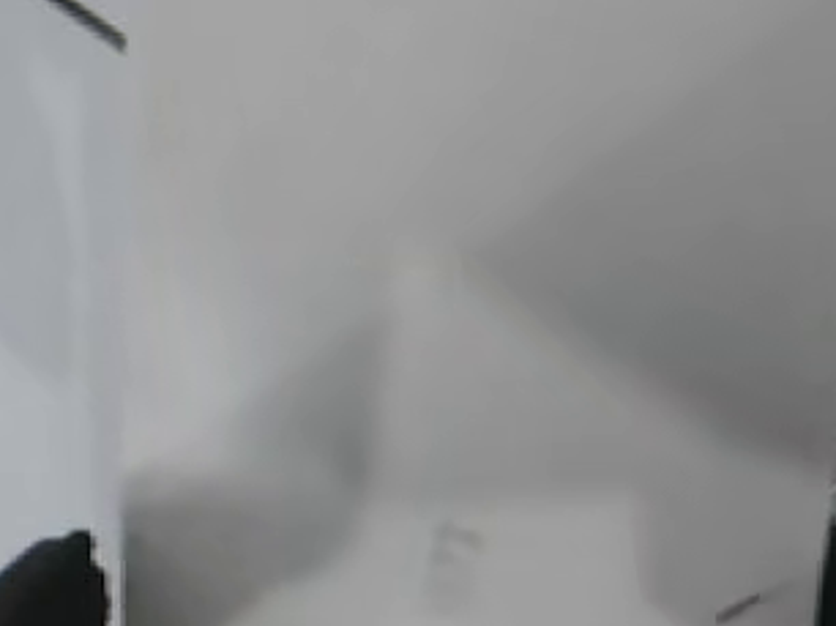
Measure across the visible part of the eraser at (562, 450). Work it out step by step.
Physical size ≈ 5.7 cm
Edge pixels: (126, 435), (830, 460)
Size in the image = √((830 - 126)² + (460 - 435)²) = 704 px
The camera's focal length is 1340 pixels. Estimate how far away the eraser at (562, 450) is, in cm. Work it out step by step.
Distance = focal length × physical size / size in the image = 1340 × 5.7 / 704 = 10.8 cm
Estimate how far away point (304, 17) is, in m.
0.103
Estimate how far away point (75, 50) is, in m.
0.148
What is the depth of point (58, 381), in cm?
15.9
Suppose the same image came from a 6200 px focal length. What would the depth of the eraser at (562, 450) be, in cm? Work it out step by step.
Distance = focal length × physical size / size in the image = 6200 × 5.7 / 704 = 50.2 cm
